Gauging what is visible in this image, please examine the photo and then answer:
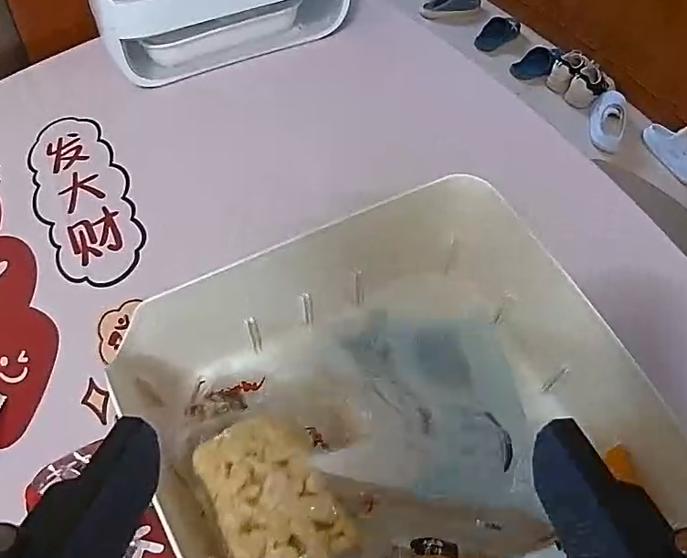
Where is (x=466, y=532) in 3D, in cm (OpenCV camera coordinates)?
(6.2, 12.7, 25.7)

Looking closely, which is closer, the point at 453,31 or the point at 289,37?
the point at 289,37

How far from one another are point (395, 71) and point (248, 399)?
0.366 metres

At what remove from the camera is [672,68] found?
1.460m

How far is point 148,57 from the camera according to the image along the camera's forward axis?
19.36 inches

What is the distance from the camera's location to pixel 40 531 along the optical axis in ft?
0.246

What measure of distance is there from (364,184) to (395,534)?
10.99 inches

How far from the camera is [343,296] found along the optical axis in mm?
365

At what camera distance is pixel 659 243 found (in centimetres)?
42.1

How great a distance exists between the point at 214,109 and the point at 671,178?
151.1 cm

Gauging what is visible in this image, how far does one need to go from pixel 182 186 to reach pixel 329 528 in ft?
0.990

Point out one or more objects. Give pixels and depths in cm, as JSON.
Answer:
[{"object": "table", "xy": [271, 135], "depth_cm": 47.9}]

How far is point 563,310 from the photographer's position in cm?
30.6

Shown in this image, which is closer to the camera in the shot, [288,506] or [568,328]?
[288,506]

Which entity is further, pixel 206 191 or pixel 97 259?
pixel 206 191

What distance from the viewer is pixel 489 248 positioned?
35.1 centimetres

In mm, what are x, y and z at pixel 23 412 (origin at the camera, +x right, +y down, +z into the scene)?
(-217, 91, 330)

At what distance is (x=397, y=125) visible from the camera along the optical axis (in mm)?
488
